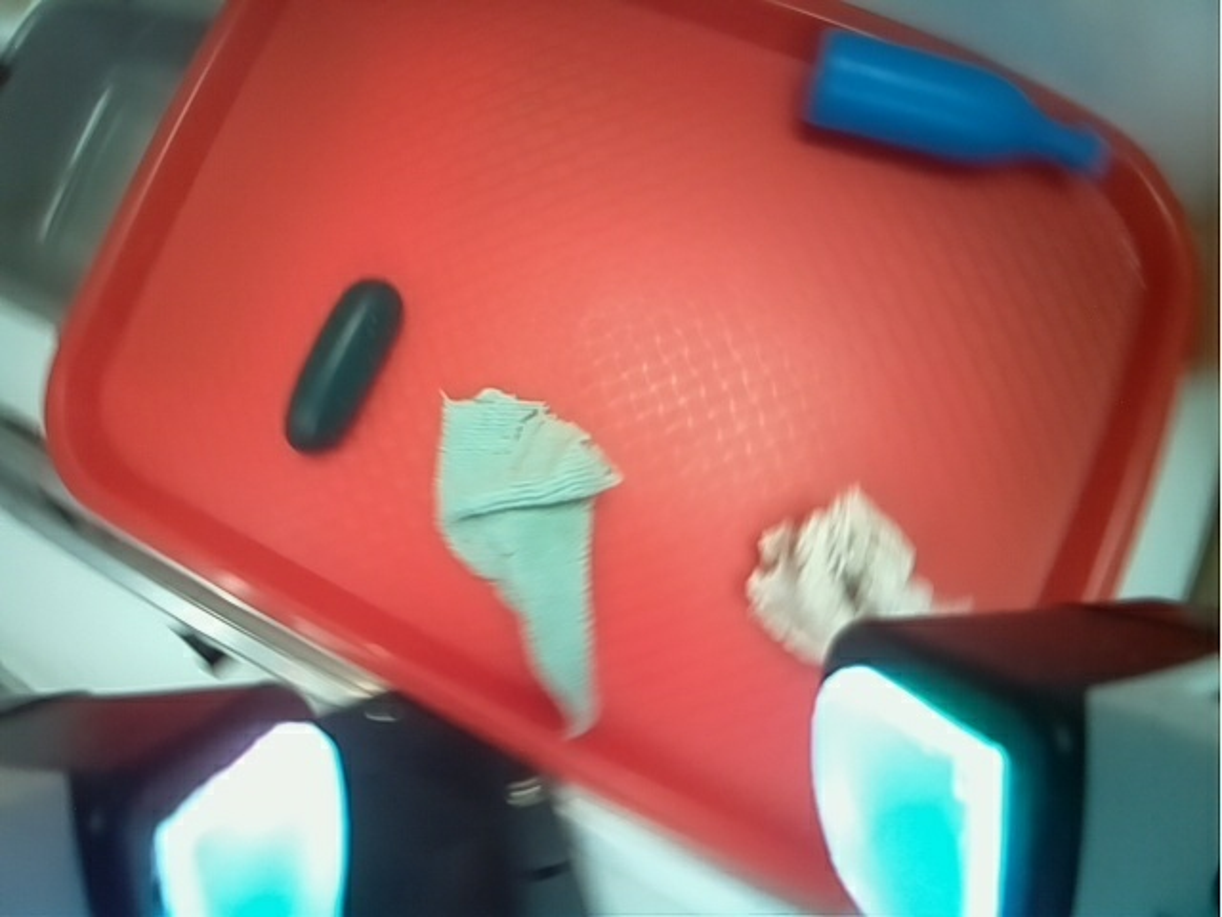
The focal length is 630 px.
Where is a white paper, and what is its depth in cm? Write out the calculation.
Location: (837, 566)
Opposite edges: (759, 622), (911, 546)
Apparent size = sqrt((911 - 759)**2 + (622 - 546)**2) = 170 px
True size ~ 6.5 cm
Depth = focal length * true size / apparent size = 630 * 6.5 / 170 = 24.1 cm
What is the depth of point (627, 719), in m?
0.245
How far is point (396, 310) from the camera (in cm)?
25.5
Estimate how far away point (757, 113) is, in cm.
25.8
